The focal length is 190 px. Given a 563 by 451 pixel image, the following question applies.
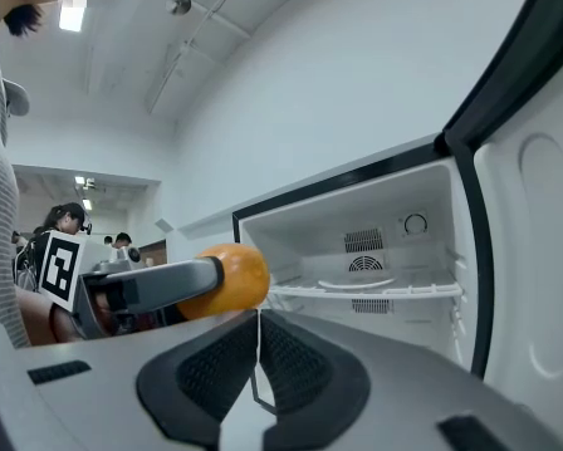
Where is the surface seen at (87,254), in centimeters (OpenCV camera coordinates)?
(-16.2, 2.7, 11.2)

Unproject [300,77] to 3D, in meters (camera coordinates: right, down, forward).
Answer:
(0.154, -0.978, 1.067)

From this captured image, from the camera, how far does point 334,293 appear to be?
0.324 meters

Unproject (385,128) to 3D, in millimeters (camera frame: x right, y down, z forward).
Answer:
(492, -441, 783)

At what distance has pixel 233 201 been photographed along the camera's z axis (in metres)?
1.468

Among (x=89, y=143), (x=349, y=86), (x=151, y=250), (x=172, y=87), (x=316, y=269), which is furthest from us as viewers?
(x=151, y=250)

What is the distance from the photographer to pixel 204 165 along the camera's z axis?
5.845ft

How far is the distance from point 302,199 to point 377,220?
22.5cm

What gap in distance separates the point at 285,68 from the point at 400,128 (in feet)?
3.143

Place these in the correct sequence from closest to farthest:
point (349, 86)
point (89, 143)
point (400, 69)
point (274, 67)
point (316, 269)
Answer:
1. point (316, 269)
2. point (400, 69)
3. point (349, 86)
4. point (274, 67)
5. point (89, 143)

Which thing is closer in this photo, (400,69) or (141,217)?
(400,69)

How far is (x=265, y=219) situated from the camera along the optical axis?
37.7cm

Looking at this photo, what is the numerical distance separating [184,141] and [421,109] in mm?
2479

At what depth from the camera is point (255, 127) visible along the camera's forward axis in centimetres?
133.3

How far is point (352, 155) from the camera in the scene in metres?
0.897

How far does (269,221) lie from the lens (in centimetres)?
39.5

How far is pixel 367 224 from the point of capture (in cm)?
43.4

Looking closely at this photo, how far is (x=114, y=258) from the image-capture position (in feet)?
0.512

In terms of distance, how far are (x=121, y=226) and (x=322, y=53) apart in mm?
4694

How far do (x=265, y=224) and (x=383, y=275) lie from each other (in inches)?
11.41

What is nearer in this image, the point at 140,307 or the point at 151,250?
the point at 140,307

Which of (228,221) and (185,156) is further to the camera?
(185,156)

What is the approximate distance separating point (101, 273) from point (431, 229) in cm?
51.1
